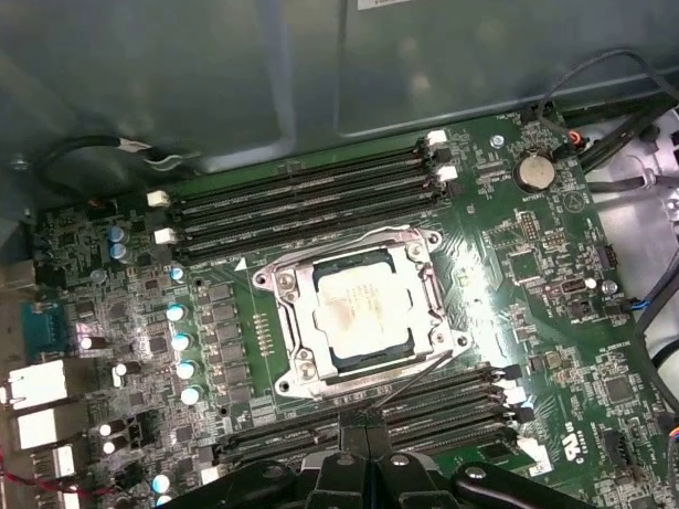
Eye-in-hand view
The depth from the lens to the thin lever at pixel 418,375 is 222 millimetres.
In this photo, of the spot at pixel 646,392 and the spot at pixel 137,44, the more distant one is the spot at pixel 646,392.
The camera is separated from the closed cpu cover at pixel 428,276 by 228 millimetres.
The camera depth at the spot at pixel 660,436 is 224 millimetres.
